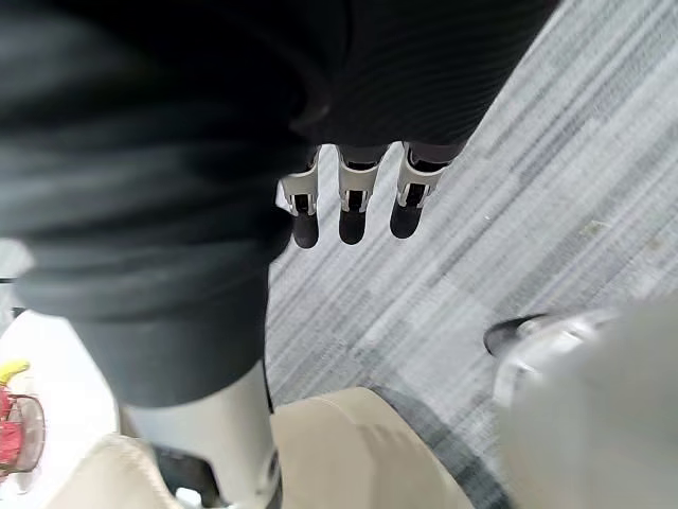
Operator: Tell me the distance between the camera and the surface at [413, 421].
A: 20 cm
B: 95 cm
C: 34 cm
D: 57 cm
Robot: D
Operator: What's nearer the camera in this picture, the surface at [263, 337] or the surface at [430, 441]?
A: the surface at [430, 441]
B: the surface at [263, 337]
Robot: B
Operator: Order the surface at [384, 113] and the surface at [337, 319] by distance to the camera: which is closest?
A: the surface at [384, 113]
B: the surface at [337, 319]
Robot: A
